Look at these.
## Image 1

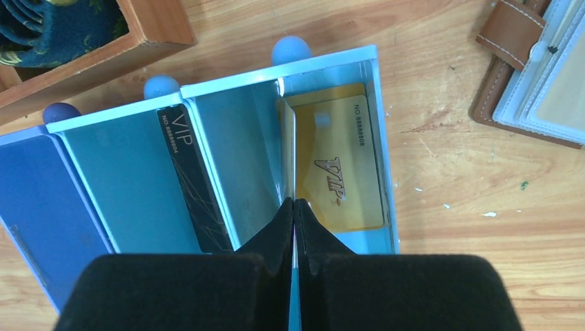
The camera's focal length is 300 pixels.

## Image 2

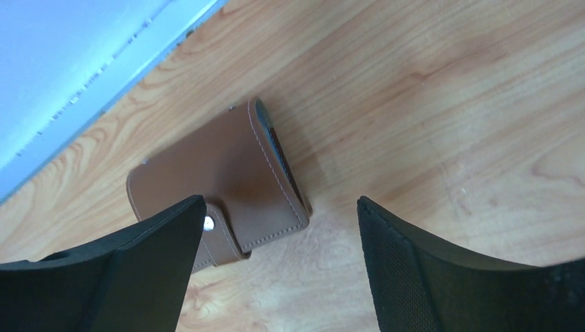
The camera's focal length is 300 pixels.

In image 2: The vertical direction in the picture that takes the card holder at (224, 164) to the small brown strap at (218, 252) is down.
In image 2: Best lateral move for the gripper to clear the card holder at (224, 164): right.
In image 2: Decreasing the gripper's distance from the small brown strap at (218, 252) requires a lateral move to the left.
